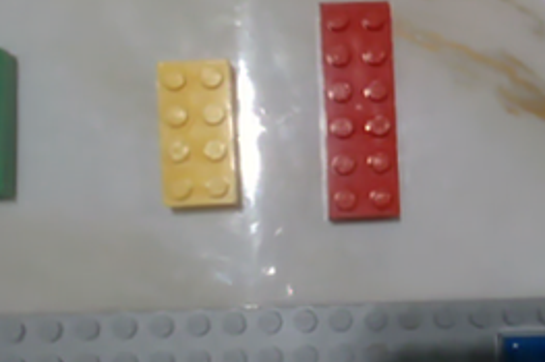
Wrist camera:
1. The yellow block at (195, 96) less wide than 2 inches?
yes
